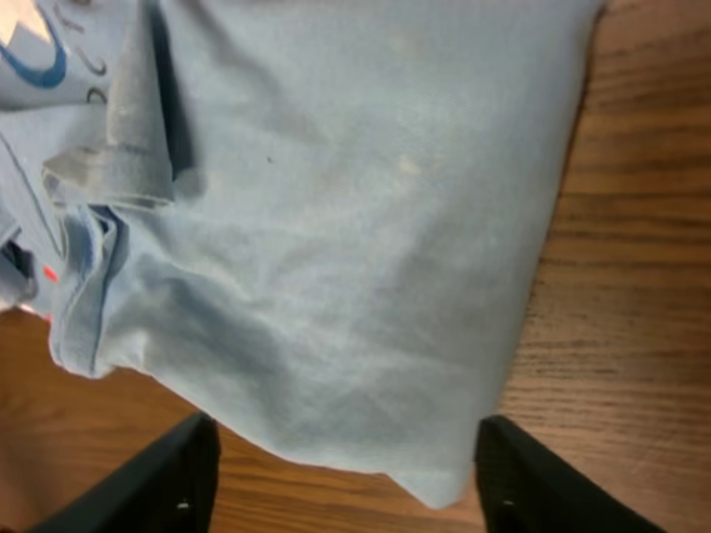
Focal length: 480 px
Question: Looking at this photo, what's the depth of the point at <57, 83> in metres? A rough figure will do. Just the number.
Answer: 0.22

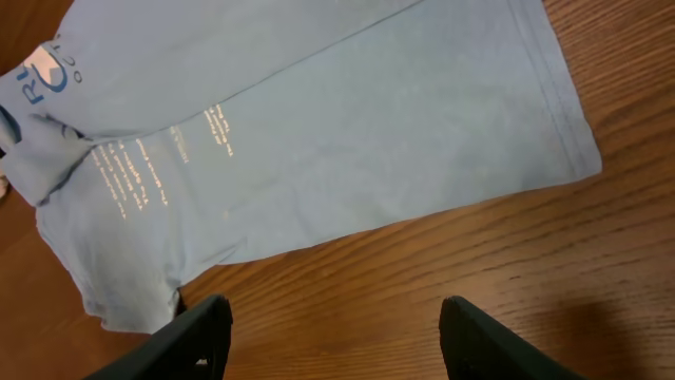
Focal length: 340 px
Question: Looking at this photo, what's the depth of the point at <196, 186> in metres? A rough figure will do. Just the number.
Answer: 0.35

